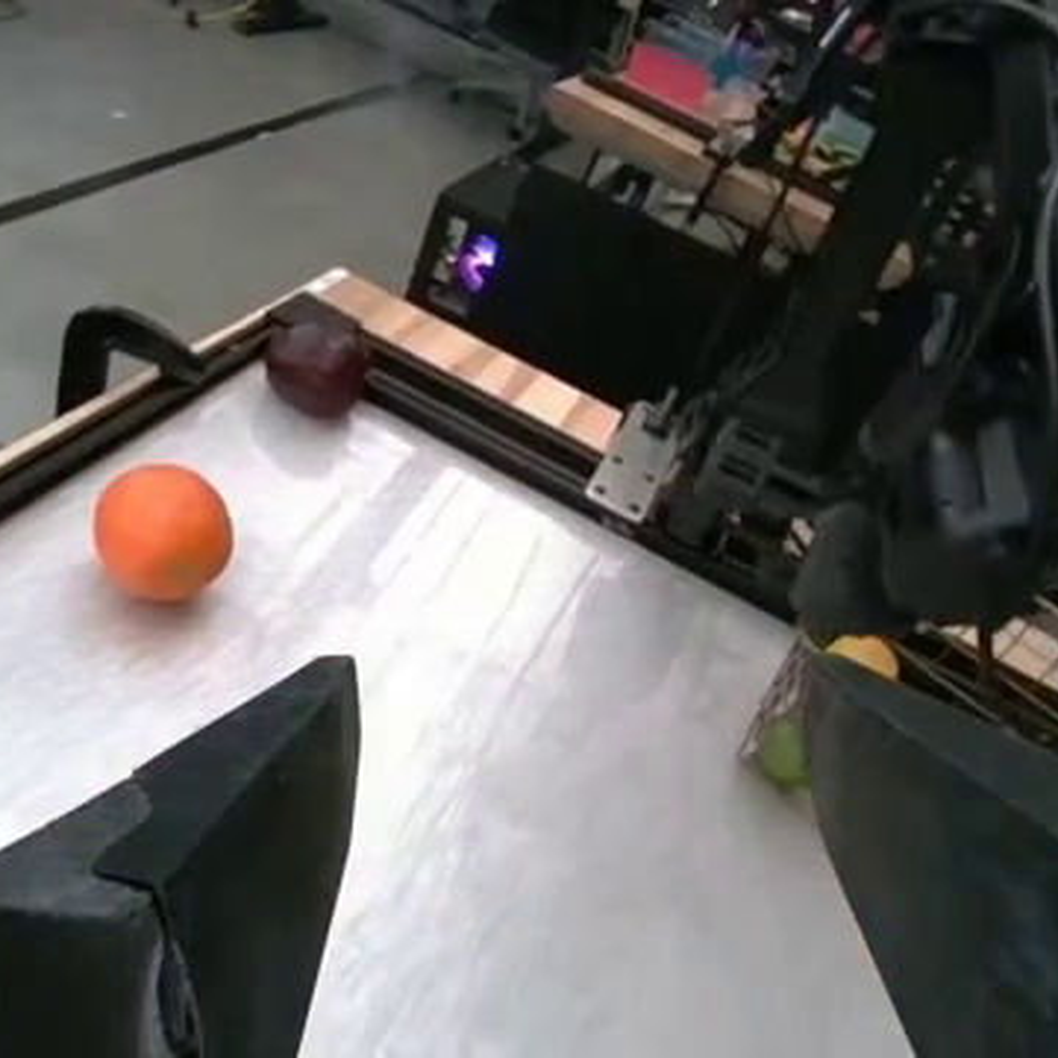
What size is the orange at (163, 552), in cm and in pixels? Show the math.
True size ≈ 7.3 cm
Edges: (163, 465), (163, 601)
Apparent size = 601 - 465 = 136 px
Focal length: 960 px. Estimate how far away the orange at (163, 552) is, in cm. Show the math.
Distance = focal length · true size / apparent size = 960 · 7.3 / 136 = 51.5 cm
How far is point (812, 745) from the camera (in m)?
0.102
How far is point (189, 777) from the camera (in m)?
0.075
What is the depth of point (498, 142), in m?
4.302
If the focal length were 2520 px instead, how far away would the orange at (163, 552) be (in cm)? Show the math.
Distance = focal length · true size / apparent size = 2520 · 7.3 / 136 = 135.3 cm
